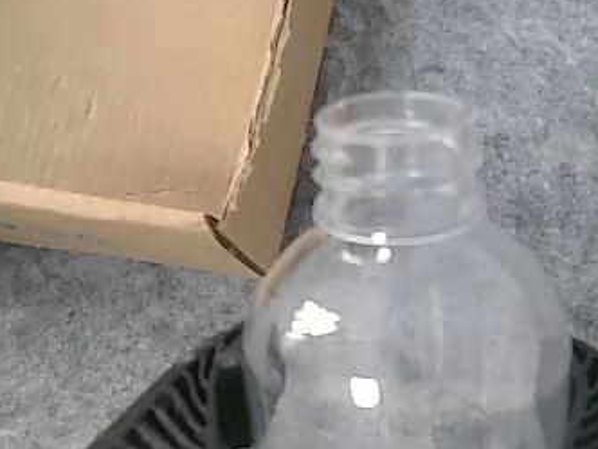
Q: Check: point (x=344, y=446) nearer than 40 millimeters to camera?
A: No
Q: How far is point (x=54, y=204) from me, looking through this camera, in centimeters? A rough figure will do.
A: Roughly 17 centimeters
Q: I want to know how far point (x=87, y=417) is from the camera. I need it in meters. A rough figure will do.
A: Roughly 0.22 meters
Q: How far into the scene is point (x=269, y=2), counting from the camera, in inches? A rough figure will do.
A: Roughly 10 inches
